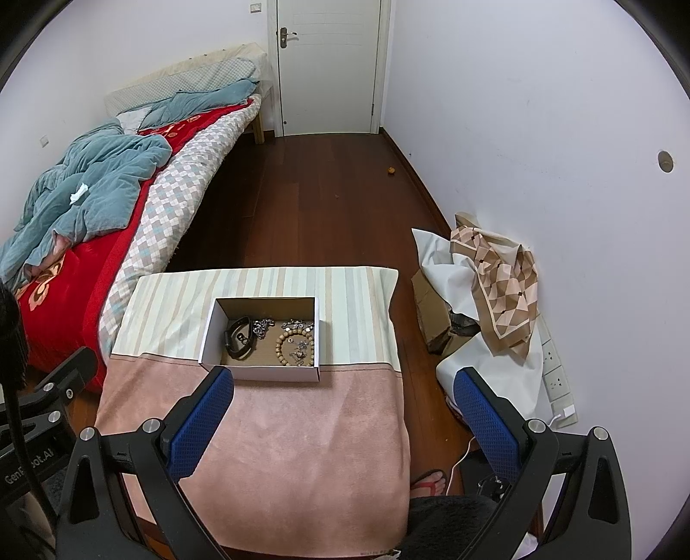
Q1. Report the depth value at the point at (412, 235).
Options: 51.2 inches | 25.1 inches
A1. 51.2 inches

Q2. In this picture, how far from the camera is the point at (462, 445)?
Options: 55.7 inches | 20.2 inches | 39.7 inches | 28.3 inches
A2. 28.3 inches

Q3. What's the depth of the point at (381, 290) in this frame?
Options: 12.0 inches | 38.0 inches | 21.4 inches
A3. 21.4 inches

